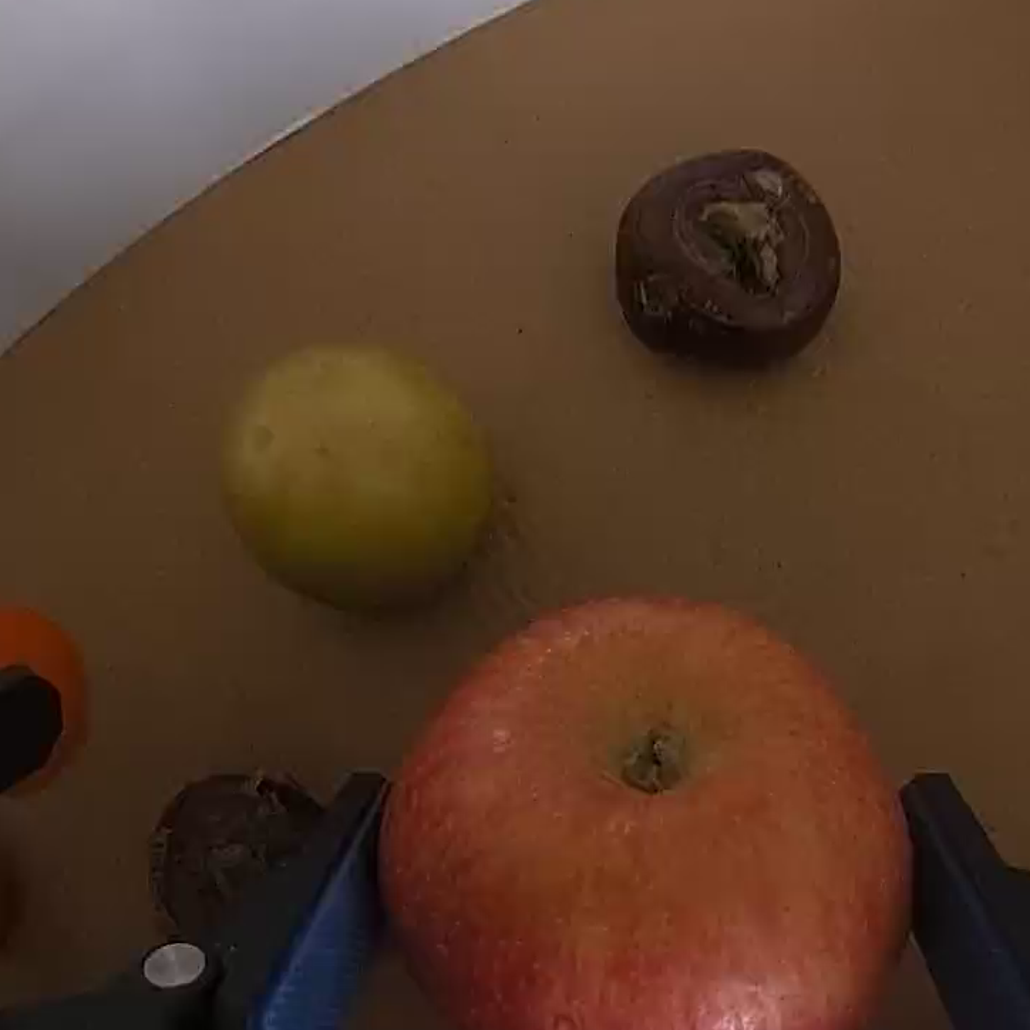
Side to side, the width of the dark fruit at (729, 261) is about 45 millimeters.
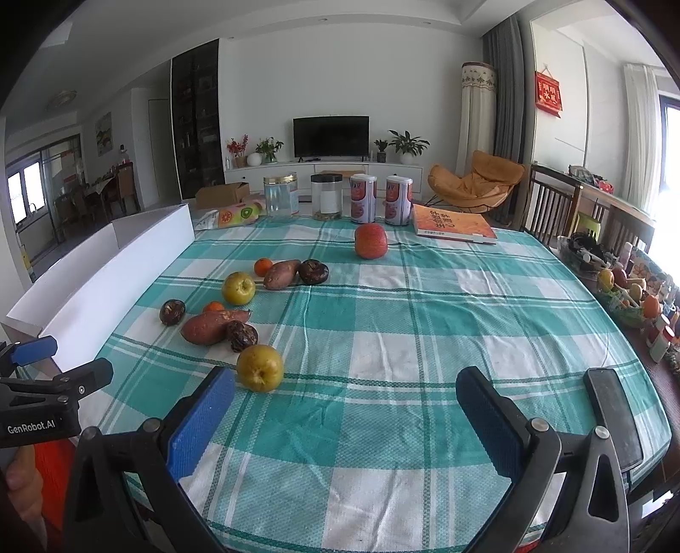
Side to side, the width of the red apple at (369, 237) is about 57 millimeters.
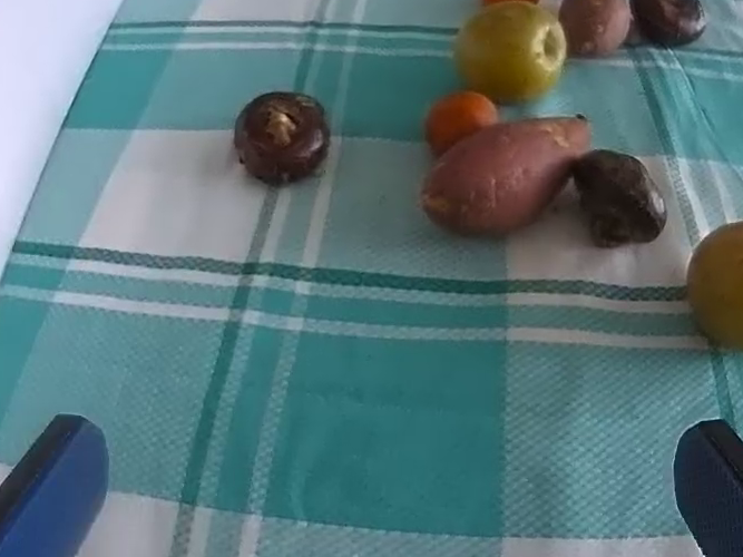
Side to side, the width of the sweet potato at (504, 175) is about 40 millimeters.
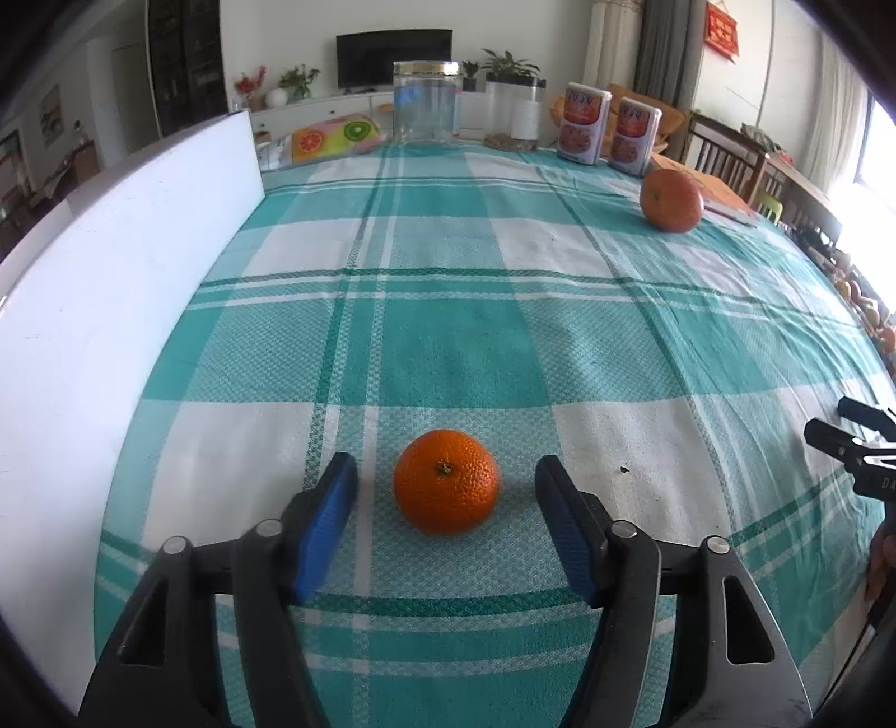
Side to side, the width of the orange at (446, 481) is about 33 millimeters.
